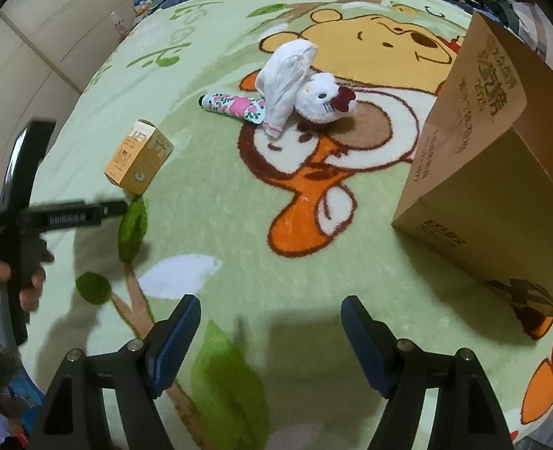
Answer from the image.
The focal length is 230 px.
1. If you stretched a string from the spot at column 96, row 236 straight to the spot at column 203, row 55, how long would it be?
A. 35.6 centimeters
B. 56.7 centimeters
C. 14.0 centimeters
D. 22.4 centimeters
A. 35.6 centimeters
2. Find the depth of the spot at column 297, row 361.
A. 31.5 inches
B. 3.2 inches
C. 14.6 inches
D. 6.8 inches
D. 6.8 inches
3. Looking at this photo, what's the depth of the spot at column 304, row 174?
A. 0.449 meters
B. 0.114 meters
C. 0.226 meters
C. 0.226 meters
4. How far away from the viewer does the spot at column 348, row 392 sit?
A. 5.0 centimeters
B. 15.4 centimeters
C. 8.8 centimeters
B. 15.4 centimeters
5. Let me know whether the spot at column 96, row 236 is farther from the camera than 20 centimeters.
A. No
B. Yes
B. Yes
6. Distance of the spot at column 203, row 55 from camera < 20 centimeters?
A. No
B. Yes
A. No
